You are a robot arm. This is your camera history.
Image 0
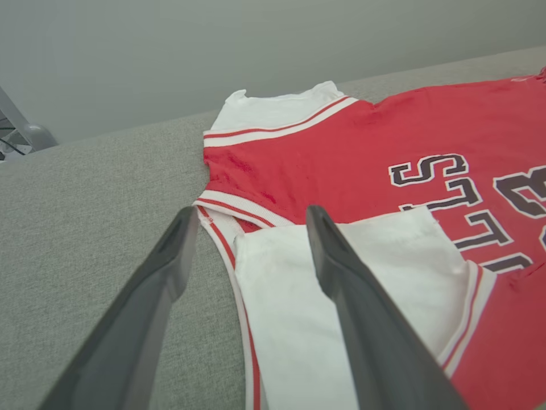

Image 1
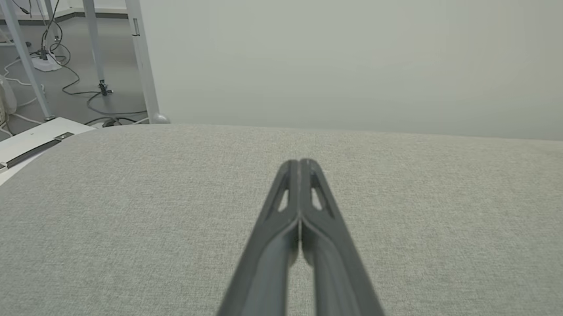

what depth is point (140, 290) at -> 23.4cm
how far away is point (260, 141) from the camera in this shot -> 41.2cm
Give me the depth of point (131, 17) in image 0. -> 35.1cm
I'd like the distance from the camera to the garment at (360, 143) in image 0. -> 25.0cm
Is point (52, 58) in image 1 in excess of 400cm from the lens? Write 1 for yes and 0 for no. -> 0
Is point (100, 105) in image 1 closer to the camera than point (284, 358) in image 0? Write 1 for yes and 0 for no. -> 0
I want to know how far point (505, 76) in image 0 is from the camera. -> 33.3cm
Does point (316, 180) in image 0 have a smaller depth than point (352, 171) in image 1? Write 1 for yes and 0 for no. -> 1
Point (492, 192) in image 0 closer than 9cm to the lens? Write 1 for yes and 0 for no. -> 0
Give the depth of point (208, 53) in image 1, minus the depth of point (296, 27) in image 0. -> 12.7cm
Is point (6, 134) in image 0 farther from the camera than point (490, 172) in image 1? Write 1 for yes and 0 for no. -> 1
